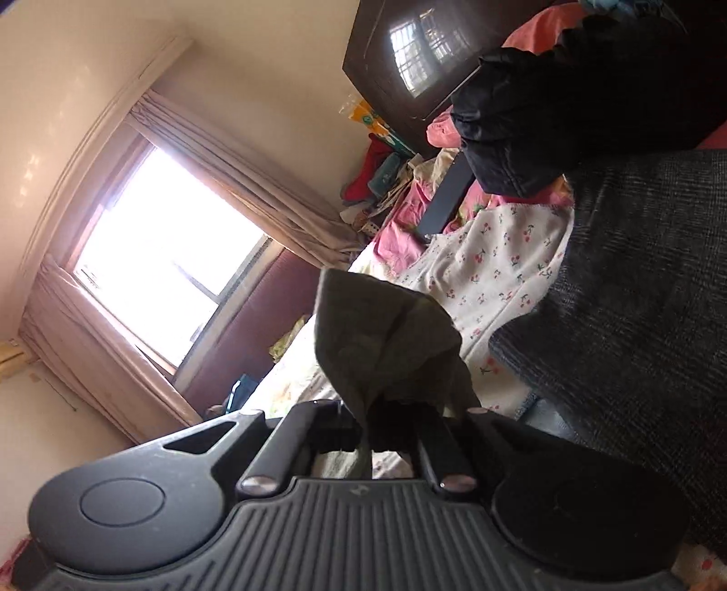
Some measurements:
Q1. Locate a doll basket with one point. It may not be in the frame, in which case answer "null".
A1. null

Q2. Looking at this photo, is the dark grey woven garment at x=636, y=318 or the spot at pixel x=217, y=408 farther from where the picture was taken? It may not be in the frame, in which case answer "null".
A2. The spot at pixel x=217, y=408.

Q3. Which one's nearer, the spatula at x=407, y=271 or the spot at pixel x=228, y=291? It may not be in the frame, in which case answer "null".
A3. null

